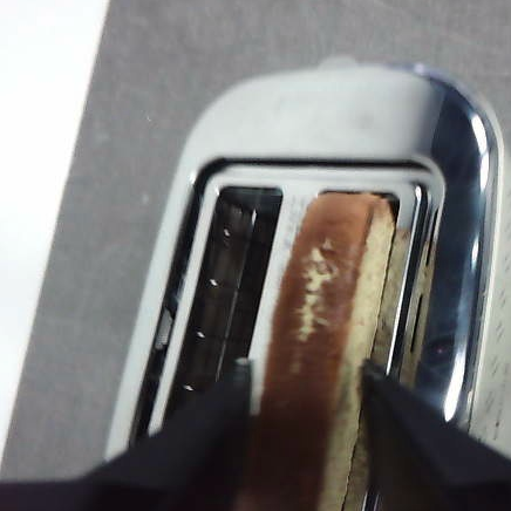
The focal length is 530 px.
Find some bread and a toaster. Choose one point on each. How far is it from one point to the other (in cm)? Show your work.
Bread: pixel (305, 428), depth ≈ 11.1 cm
Toaster: pixel (396, 131), depth ≈ 21.0 cm
Offset in the image plane ≈ 9.5 cm
Depth offset = 21.0 − 11.1 = 9.9 cm
Straight-line distance = √(offset in the image plane² + depth offset²) = √(9.5² + 9.9²) = 13.7 cm
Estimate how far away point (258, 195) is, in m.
0.252
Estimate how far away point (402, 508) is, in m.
0.099
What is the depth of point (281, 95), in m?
0.245
